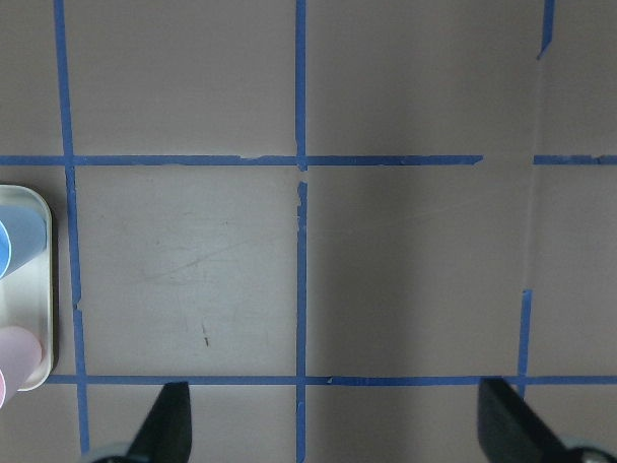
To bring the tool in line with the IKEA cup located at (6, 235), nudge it left.
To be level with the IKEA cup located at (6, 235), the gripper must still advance 24.8 centimetres.
